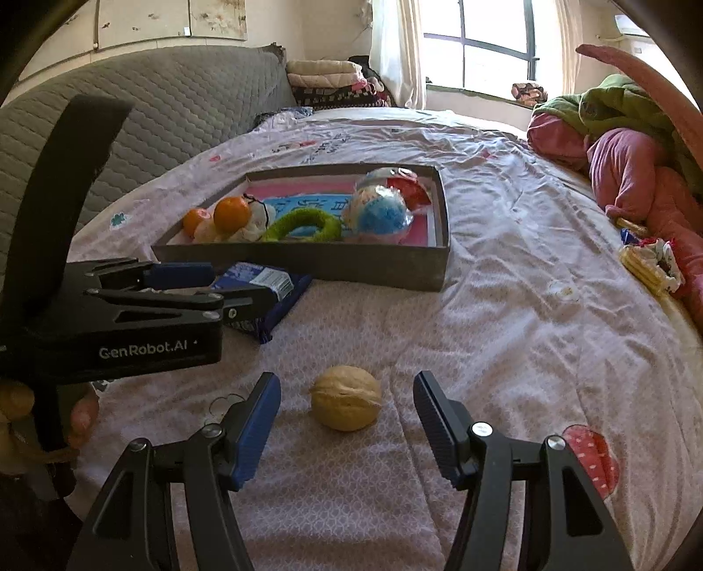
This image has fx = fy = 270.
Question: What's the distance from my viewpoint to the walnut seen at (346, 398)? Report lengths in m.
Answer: About 0.116 meters from the camera.

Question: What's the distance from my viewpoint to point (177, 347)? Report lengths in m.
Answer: About 0.082 meters from the camera.

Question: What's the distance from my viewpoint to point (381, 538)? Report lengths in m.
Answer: About 0.084 meters from the camera.

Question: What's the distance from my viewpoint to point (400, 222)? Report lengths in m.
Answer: About 0.195 meters from the camera.

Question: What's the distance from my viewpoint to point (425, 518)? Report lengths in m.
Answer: About 0.090 meters from the camera.

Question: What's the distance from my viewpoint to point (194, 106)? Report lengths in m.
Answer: About 0.720 meters from the camera.

